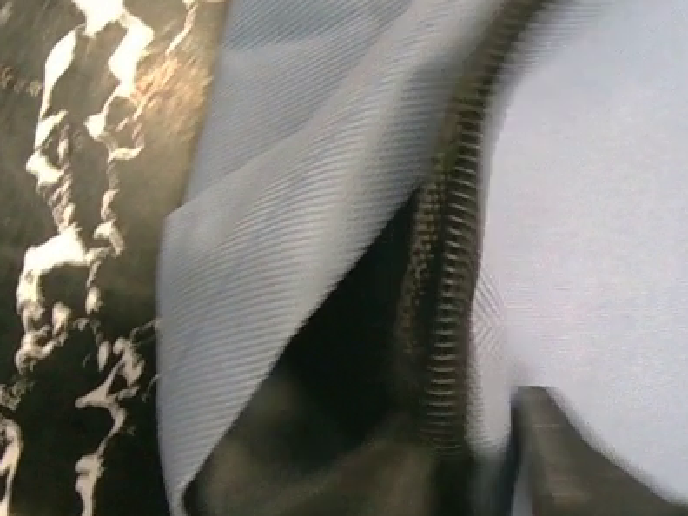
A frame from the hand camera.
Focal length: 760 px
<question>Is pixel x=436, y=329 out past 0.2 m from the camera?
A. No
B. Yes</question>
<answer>A</answer>
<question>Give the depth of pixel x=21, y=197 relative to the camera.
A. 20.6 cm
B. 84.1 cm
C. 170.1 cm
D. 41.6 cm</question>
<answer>A</answer>
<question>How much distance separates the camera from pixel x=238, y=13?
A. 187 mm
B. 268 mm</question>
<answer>A</answer>
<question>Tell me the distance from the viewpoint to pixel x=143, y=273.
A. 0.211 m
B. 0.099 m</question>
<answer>A</answer>
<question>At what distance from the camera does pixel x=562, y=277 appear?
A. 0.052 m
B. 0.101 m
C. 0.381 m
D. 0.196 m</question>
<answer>D</answer>
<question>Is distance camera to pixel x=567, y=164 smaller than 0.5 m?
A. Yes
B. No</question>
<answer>A</answer>
